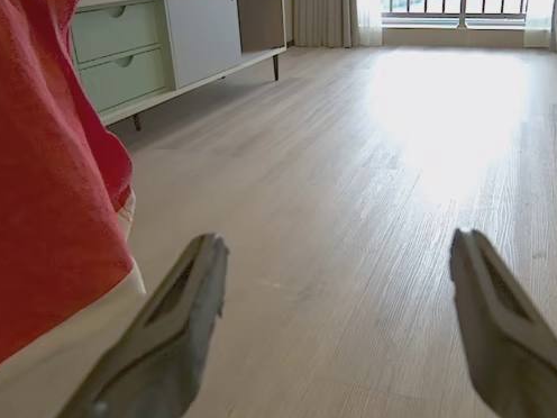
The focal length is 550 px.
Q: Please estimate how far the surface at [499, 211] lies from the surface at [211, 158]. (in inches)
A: 35.5 in
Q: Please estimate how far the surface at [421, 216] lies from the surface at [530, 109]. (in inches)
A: 41.6 in
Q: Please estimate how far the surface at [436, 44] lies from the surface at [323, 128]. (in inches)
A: 74.0 in
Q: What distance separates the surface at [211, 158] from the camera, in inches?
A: 71.2 in
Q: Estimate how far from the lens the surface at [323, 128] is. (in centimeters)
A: 203.6 cm
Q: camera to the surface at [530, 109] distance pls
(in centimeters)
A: 208.5 cm
